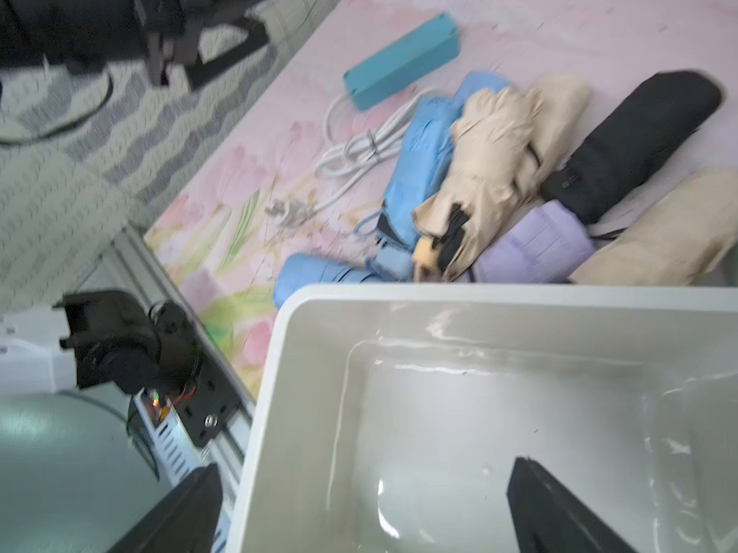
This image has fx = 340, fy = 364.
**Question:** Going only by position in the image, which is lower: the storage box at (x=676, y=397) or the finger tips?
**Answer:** the finger tips

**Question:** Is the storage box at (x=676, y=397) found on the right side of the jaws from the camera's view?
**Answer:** yep

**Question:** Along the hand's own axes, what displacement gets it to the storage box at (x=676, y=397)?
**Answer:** right by 24.8 cm, down by 10.6 cm and forward by 14.5 cm

